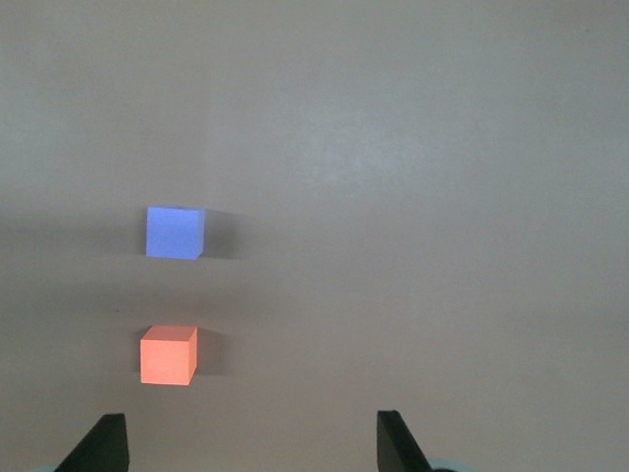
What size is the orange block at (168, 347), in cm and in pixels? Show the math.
True size ≈ 7.5 cm
Endpoints: (167, 383), (169, 326)
Size in pixels = √((169 - 167)² + (383 - 326)²) = 57 px
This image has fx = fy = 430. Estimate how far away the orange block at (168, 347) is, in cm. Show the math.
Depth = focal length × true size / size in pixels = 430 × 7.5 / 57 = 56.6 cm
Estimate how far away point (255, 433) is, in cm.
62.9
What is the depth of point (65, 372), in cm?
60.7
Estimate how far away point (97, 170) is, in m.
0.553
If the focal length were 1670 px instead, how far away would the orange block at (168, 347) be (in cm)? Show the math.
Depth = focal length × true size / size in pixels = 1670 × 7.5 / 57 = 219.7 cm
